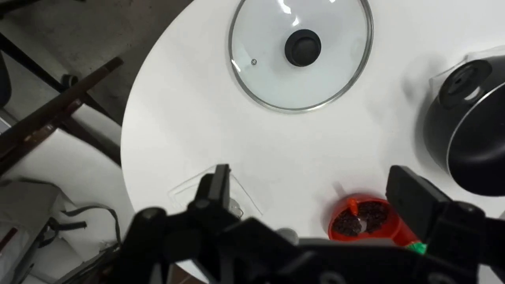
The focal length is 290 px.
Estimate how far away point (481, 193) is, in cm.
51.8
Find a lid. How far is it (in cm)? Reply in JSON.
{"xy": [302, 55], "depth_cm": 46.6}
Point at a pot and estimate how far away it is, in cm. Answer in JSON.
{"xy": [469, 130], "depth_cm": 54.8}
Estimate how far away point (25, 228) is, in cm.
71.4
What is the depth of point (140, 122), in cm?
57.3
